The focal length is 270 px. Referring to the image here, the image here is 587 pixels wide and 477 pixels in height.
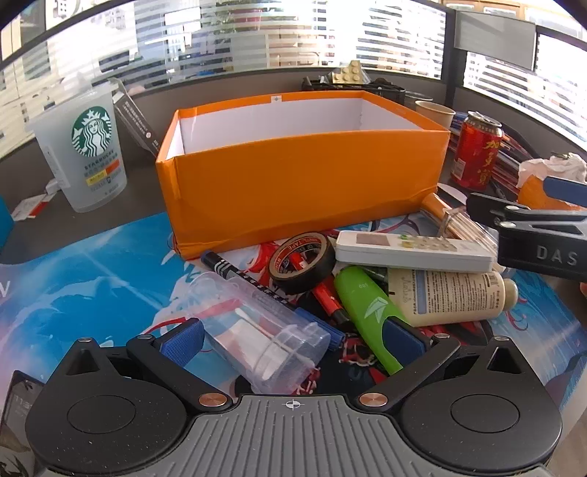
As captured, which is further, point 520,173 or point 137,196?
point 137,196

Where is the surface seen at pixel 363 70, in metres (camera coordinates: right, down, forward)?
(0.148, -0.397, 0.487)

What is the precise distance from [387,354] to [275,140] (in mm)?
178

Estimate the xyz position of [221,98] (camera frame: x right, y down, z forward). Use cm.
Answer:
(-14.2, -30.0, 45.8)

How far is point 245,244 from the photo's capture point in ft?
0.864

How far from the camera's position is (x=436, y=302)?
0.612 feet

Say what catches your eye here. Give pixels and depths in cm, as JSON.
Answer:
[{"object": "printed mat", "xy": [91, 278], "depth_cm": 23.6}, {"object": "black pen", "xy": [234, 273], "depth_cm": 22.3}, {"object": "orange box", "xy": [301, 183], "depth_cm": 23.6}, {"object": "white remote control", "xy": [414, 250], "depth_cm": 19.2}, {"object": "red marker", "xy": [328, 297], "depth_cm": 19.9}, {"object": "cream bottle", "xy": [455, 297], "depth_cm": 18.2}]

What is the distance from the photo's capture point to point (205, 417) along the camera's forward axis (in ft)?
0.174

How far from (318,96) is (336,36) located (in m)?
0.221

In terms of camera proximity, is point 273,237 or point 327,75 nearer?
point 273,237

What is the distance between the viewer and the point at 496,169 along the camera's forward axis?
1.254ft

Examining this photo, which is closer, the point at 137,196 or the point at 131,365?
the point at 131,365

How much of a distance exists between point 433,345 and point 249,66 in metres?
0.545

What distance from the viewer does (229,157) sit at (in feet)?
0.658

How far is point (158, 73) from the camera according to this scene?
388 millimetres

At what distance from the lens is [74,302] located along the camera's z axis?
8.36 inches

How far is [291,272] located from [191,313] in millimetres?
88

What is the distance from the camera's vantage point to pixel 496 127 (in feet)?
0.914
